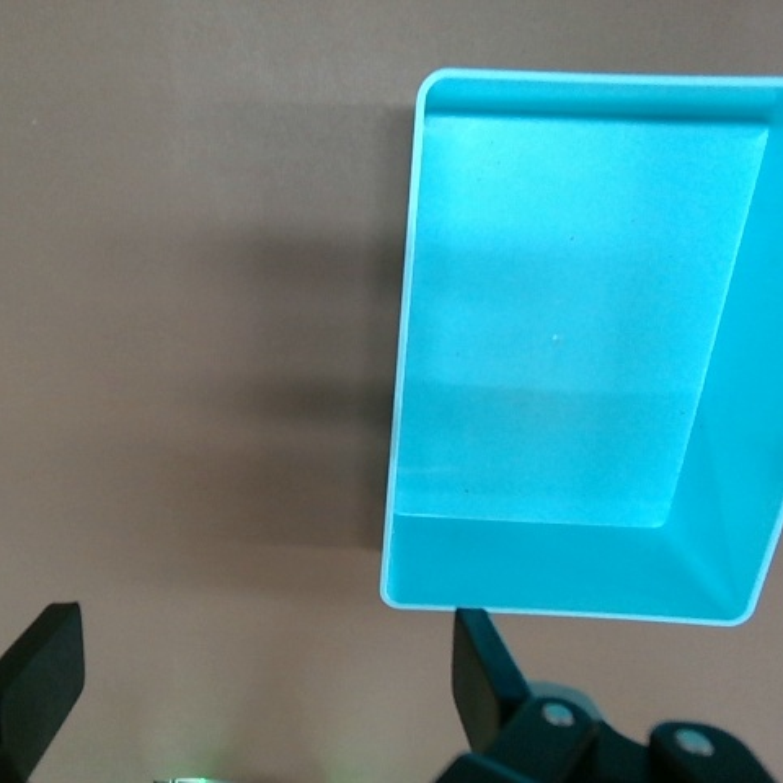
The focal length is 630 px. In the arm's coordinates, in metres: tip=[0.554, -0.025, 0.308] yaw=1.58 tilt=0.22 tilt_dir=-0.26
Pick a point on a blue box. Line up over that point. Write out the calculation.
Blue box: pixel (617, 333)
Going straight down, the gripper lands at: (321, 336)
Gap right in the picture ≈ 0.210 m
Gap up in the picture ≈ 0.001 m
Picture right, in the arm's axes = (cos(yaw), sin(yaw)) = (cos(1.58), sin(1.58)) = (-0.009, 1.000)
Picture up, in the arm's axes = (-sin(yaw), cos(yaw)) = (-1.000, -0.009)
Move = gap right × picture right + gap up × picture up = 0.210 × (-0.009, 1.000) + 0.001 × (-1.000, -0.009) = (-0.003, 0.210) m
Target = tip + move = (0.554, -0.025) + (-0.003, 0.210) = (0.551, 0.185) m
Distance to move = √((-0.003)² + 0.210²) = 0.210 m
Lined up before the move (within 0.02 m)? 0.210 ≥ 0.02, so no
